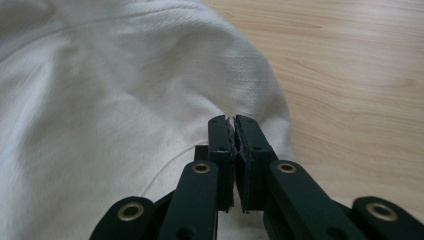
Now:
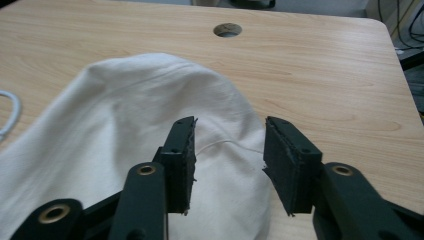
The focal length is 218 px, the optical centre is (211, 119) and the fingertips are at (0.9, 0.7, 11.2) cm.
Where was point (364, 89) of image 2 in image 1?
[421, 46]
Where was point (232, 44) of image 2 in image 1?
out of view
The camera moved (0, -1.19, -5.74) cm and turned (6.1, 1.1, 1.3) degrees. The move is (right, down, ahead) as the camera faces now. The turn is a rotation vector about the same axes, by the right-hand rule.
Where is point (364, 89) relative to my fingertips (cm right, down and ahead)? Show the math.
Same point in image 1: (421, 46)
Lens distortion: small
With the camera's turn undone = (421, 46) rotated by (-6.1, -1.1, -1.3) degrees = (406, 68)
Disparity in x = 406 - 364 = 42 px
Pixels from centre = 406 - 211 = 195 px
Depth = (focal length × move right - pixels from centre × move ahead) / disparity = (218 × 0 - 195 × (-5.74)) / 42 = (0 - (-1119.3)) / 42 = 1119.3 / 42 = 26.6 cm
Right of the camera ≈ 18.8 cm
Down from the camera ≈ -3.7 cm
From the fingertips = (right, down, depth) - fingertips = (18.8, -3.7, 26.6) - (0.9, 0.7, 11.2) = (17.9, -4.4, 15.4) cm
Between the fingers? no
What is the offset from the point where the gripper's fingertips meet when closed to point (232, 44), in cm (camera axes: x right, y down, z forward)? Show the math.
Same point in image 1: out of view, so can't triangulate
Estimated depth ≈ 34.5 cm
Right of the camera = (x - centre x) × depth / focal length = (232 - 211) × 34.5 / 218 = 3.3 cm
Down from the camera = (y - centre y) × depth / focal length = (44 - 119) × 34.5 / 218 = -11.9 cm
From the fingertips = (right, down, depth) - fingertips = (3.3, -11.9, 34.5) - (0.9, 0.7, 11.2) = (2.4, -12.6, 23.3) cm
Between the fingers? no
